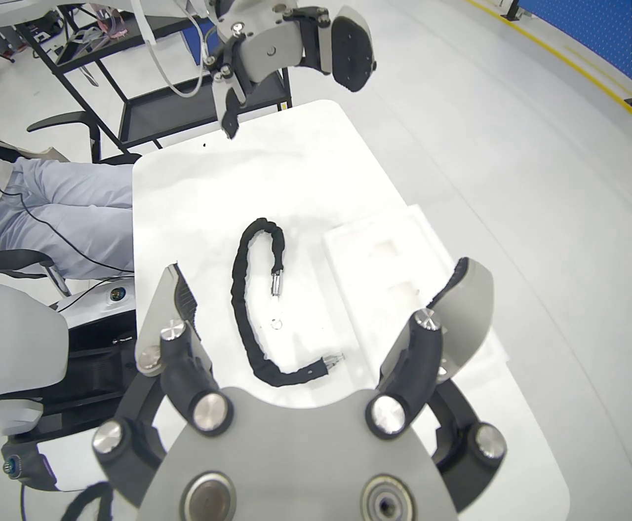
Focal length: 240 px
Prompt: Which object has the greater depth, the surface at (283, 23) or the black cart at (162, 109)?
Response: The black cart at (162, 109).

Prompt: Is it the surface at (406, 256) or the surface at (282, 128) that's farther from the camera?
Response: The surface at (282, 128).

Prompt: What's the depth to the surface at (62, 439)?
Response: About 56.6 centimetres.

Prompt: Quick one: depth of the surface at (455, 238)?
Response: About 115.5 centimetres.

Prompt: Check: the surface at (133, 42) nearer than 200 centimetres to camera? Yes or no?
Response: Yes.

